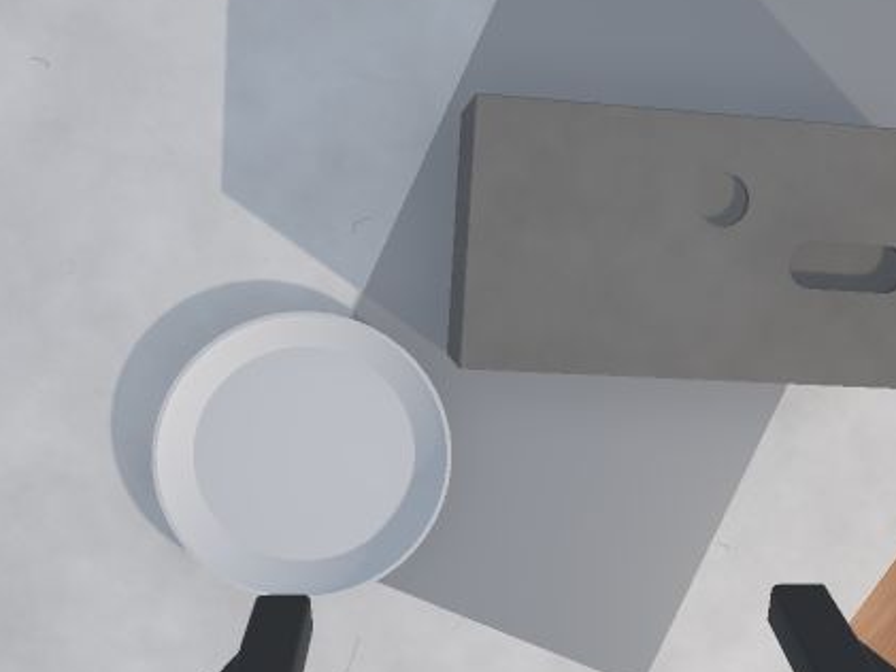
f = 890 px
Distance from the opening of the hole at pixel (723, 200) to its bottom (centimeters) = 0.3
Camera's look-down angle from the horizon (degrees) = 82
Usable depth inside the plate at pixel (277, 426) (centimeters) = 0.7
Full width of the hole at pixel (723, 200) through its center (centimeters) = 2.3
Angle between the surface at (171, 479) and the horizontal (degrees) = 27
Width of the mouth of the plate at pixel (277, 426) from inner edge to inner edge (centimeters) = 13.2
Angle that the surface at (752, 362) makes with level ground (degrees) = 0
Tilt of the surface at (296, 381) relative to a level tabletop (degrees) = 0
